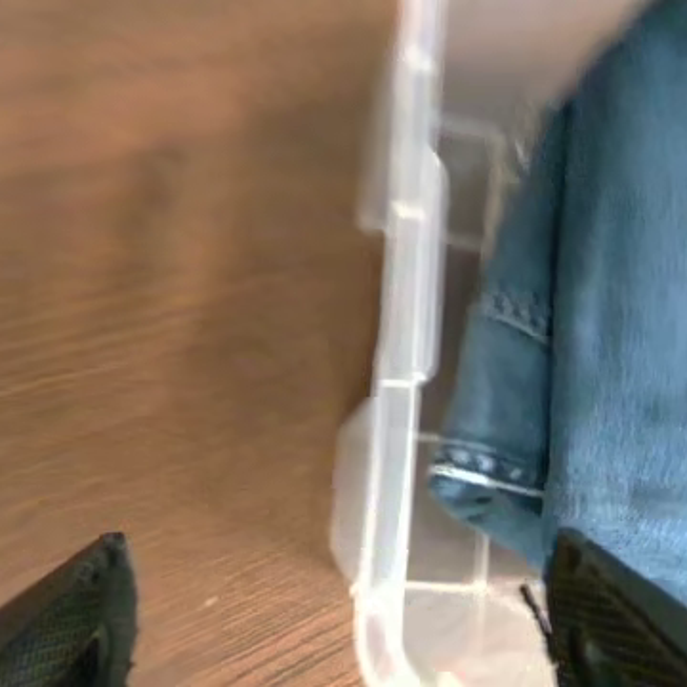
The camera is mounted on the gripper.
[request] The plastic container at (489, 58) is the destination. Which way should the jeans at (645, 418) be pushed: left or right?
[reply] Left
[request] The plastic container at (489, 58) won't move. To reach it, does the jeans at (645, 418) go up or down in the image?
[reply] Up
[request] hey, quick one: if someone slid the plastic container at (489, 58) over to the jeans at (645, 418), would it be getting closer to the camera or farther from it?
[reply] Closer
